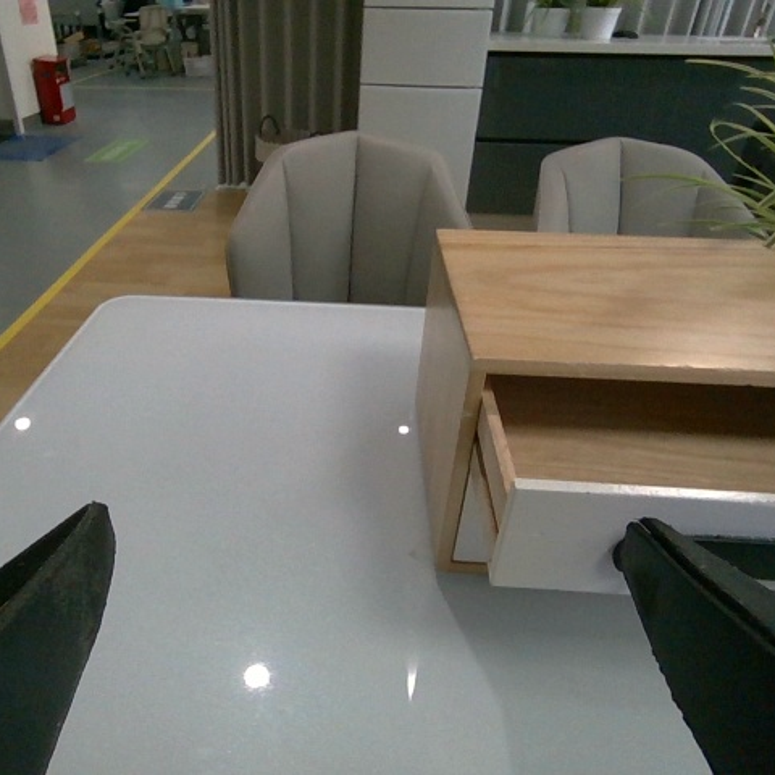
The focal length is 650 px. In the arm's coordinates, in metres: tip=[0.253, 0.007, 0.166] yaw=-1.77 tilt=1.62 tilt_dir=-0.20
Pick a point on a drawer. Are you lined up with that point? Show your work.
Drawer: at (557, 538)
Where the gripper would land if it went straight down: below the picture
Error right in the picture ≈ 0.133 m
Error up in the picture ≈ 0.197 m
Picture right, in the arm's axes = (cos(yaw), sin(yaw)) = (cos(-1.77), sin(-1.77)) = (-0.198, -0.980)
Picture up, in the arm's axes = (-sin(yaw), cos(yaw)) = (0.980, -0.198)
Move = error right × picture right + error up × picture up = 0.133 × (-0.198, -0.980) + 0.197 × (0.980, -0.198) = (0.167, -0.169) m
Target = tip + move = (0.253, 0.007) + (0.167, -0.169) = (0.420, -0.162) m
Distance to move = √(0.167² + (-0.169)²) = 0.238 m
Lined up (within 0.02 m)? 0.238 ≥ 0.02, so no
